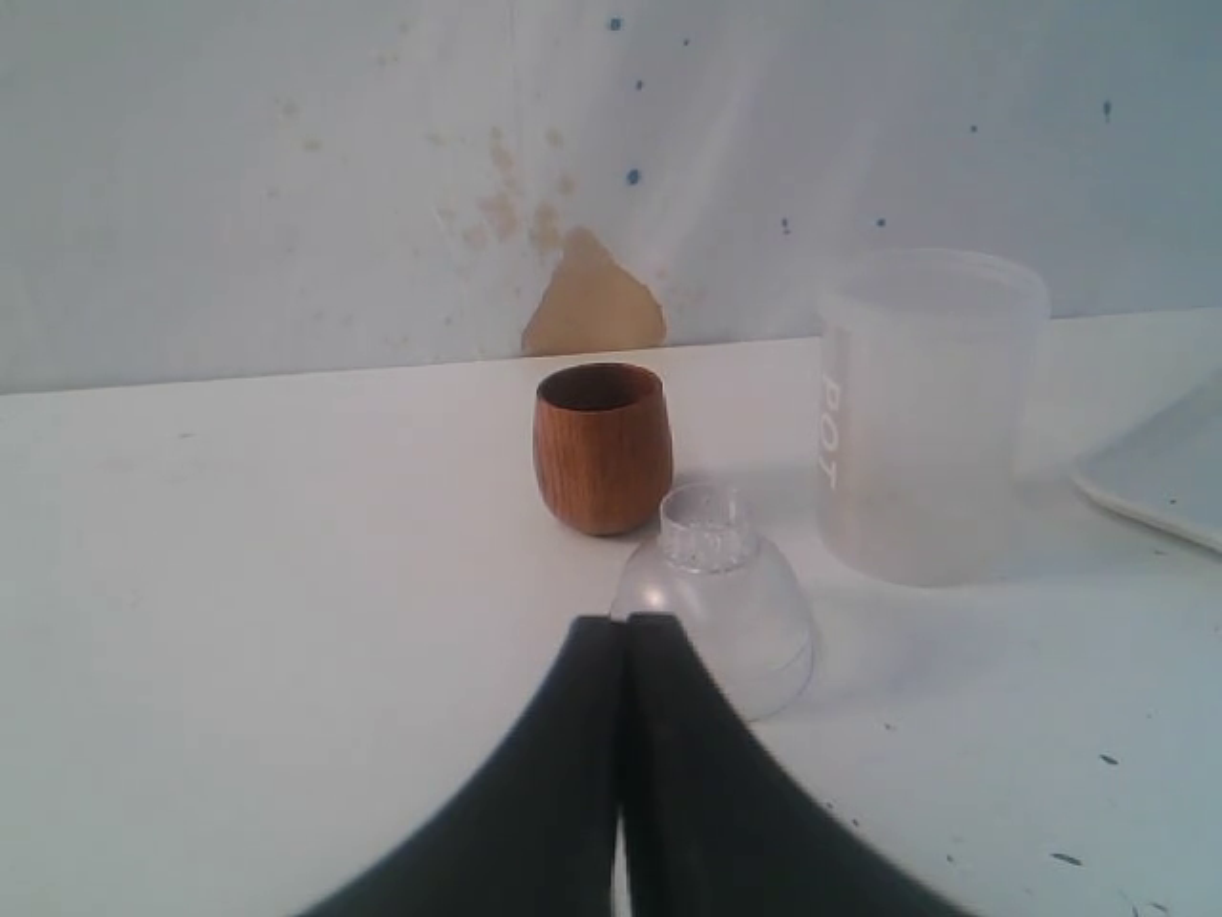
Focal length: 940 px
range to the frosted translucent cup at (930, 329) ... 15.5 inches
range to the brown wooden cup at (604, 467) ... 18.8 inches
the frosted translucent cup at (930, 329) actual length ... 6.5 inches
